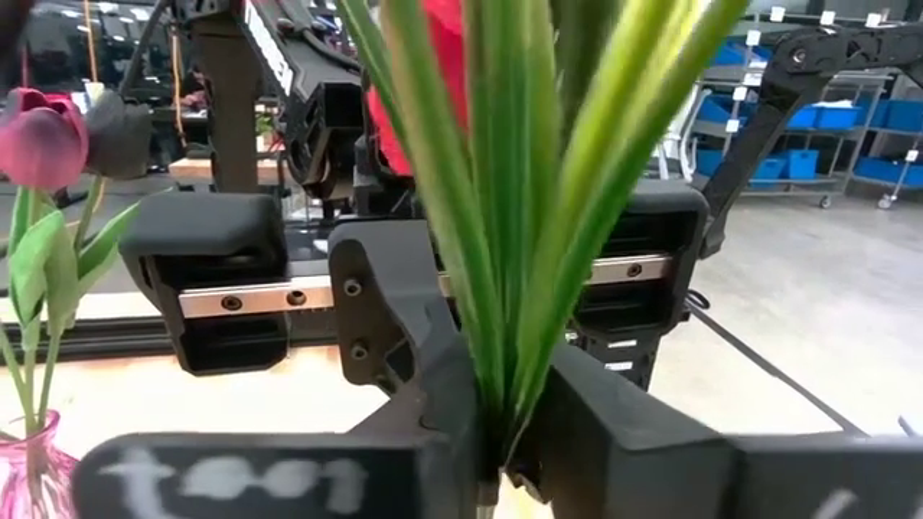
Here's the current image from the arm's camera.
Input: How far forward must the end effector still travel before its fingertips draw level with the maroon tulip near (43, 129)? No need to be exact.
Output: Approximately 13 cm.
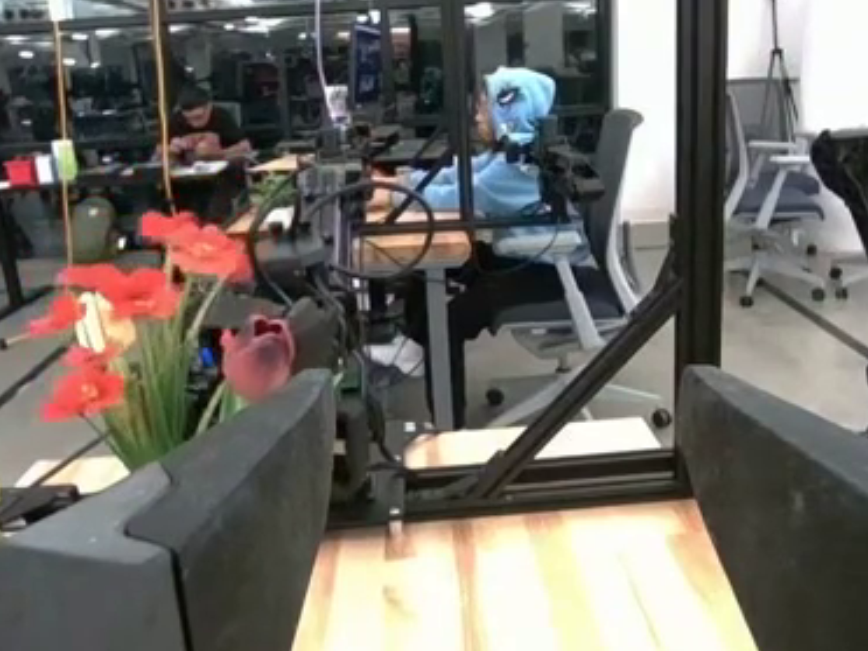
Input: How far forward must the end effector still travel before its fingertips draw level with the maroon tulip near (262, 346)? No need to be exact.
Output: Approximately 27 cm.
